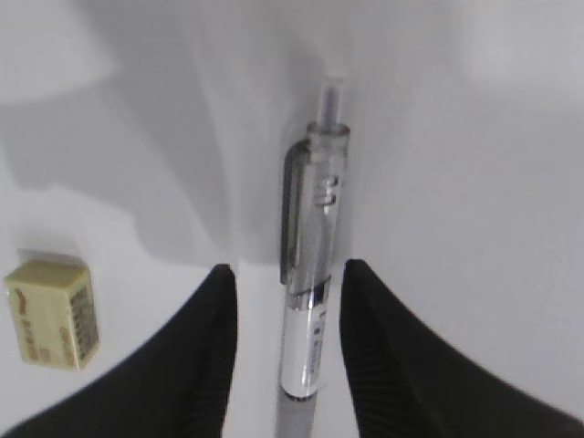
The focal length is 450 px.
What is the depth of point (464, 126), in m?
0.11
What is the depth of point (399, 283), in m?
0.13
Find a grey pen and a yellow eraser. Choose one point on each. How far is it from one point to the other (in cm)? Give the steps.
Grey pen: at (307, 301), depth ≈ 12.6 cm
Yellow eraser: at (50, 313), depth ≈ 13.6 cm
Gap in the image plane ≈ 7.7 cm
Depth gap = 13.6 - 12.6 = 1.0 cm
Straight-line distance = sqrt(gap in the image plane^2 + depth gap^2) = sqrt(7.7^2 + 1.0^2) = 7.8 cm
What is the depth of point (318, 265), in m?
0.12
